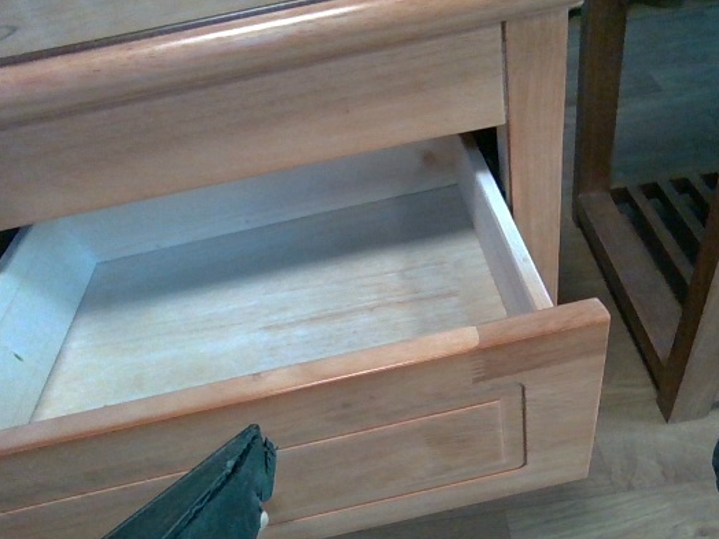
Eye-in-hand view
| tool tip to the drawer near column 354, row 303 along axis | 28.6 centimeters |
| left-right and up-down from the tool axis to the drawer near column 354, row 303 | 7.0 centimeters to the left, 12.8 centimeters down |
